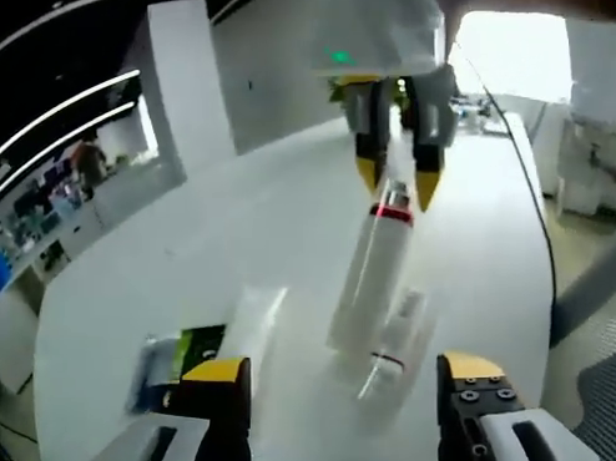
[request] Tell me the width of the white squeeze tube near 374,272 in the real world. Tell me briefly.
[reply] 39 millimeters
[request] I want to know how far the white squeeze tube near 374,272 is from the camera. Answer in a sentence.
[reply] That's 196 millimeters.
